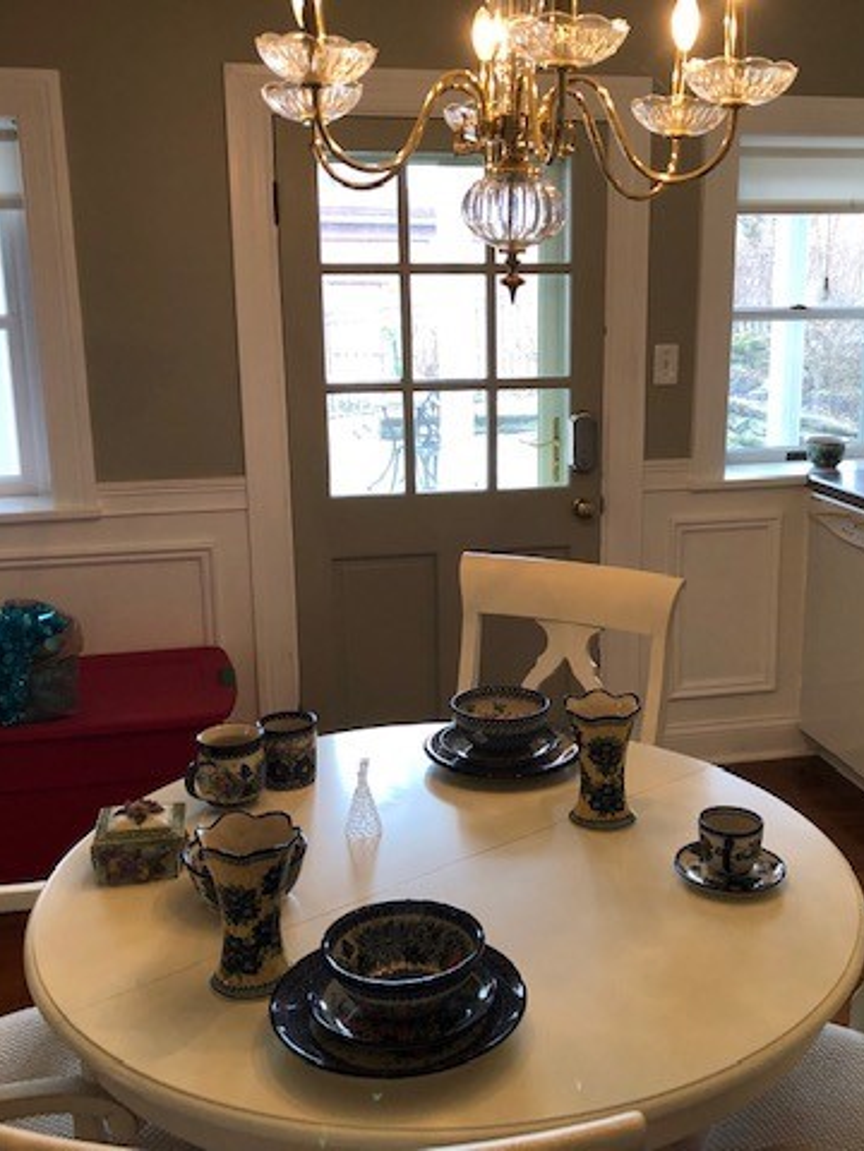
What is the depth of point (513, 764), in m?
1.933
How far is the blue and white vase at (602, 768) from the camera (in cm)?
173.7
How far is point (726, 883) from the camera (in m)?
1.585
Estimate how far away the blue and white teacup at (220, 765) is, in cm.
176.6
